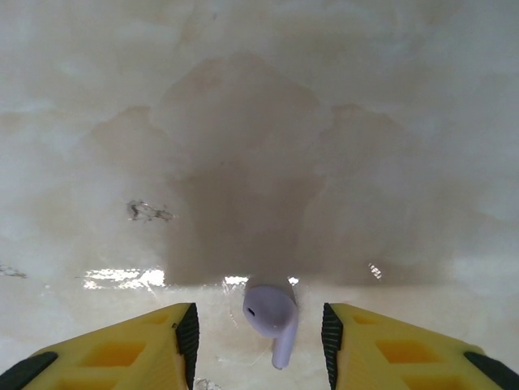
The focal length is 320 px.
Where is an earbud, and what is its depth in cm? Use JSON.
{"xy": [269, 309], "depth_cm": 10.1}
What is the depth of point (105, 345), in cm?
6.9
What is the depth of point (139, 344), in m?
0.069
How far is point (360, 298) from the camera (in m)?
0.107
